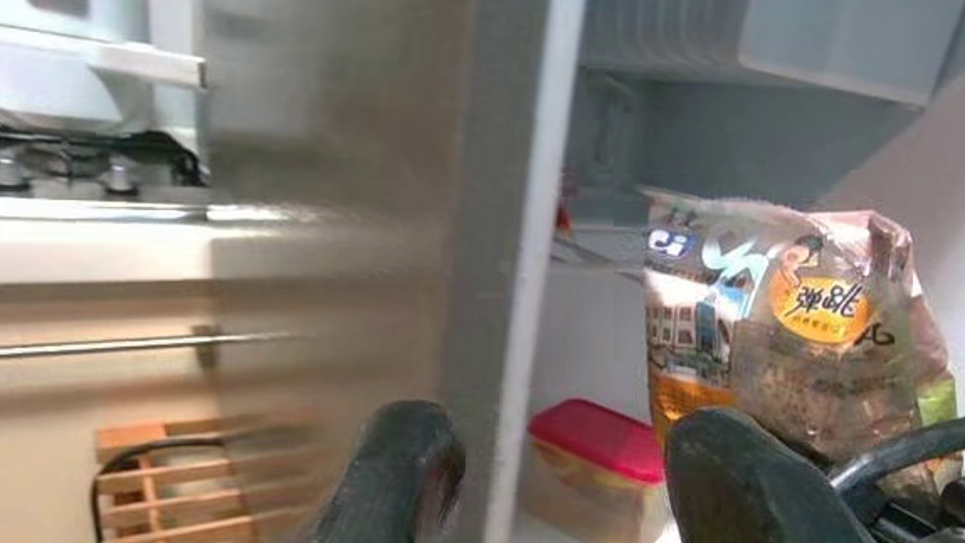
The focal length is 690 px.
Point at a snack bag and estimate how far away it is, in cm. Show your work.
Location: (787, 315)
Edge pixels: (647, 317), (943, 347)
Size in pixels = √((943 - 647)² + (347 - 317)²) = 298 px
Real size ≈ 9.5 cm
Distance = focal length · real size / size in pixels = 690 · 9.5 / 298 = 22.0 cm
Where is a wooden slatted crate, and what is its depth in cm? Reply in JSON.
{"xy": [182, 538], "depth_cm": 46.9}
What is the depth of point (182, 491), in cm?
53.3
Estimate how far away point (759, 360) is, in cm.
23.0
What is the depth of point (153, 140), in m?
0.816
